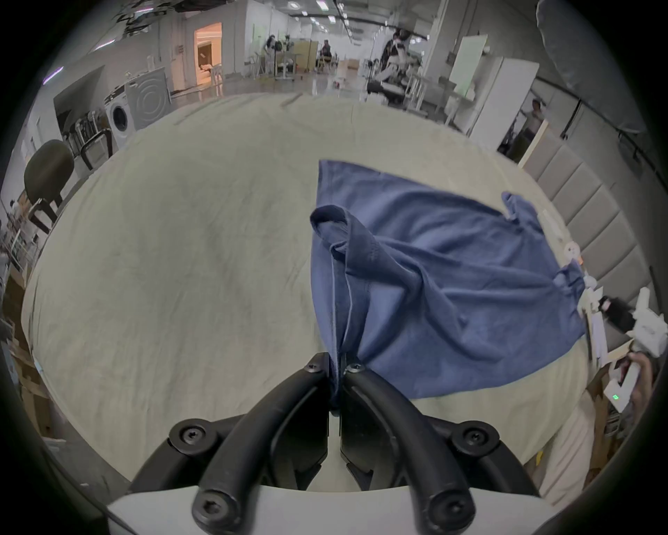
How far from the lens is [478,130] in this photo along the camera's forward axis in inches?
80.74

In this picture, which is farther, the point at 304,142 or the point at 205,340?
the point at 304,142

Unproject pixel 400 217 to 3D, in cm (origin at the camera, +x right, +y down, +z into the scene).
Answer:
(8.9, -6.8, 25.2)

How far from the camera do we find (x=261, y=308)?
17.1 cm

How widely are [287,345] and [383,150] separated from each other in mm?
423

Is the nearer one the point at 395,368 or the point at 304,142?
the point at 395,368

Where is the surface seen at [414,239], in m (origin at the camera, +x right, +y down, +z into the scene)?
(0.102, -0.037, 0.238)

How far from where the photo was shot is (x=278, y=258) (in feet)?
0.662

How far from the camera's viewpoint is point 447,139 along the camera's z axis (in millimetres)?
576

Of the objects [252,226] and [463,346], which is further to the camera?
[252,226]

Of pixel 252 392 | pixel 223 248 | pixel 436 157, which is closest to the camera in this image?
pixel 252 392

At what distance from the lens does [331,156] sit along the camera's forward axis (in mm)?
326

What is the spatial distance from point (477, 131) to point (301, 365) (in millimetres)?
3746

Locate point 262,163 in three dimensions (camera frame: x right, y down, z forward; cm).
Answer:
(-12.1, -17.8, 29.1)

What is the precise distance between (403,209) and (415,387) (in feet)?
0.729

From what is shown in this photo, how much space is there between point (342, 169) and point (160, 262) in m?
0.294

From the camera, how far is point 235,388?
131 mm

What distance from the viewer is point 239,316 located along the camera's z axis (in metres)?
0.164

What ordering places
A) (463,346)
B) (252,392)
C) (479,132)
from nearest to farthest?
(252,392), (463,346), (479,132)

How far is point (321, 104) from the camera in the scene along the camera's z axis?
1.782 feet

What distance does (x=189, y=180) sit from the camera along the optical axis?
0.251 metres

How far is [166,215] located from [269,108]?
1.678ft

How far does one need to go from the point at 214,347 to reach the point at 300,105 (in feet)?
2.381
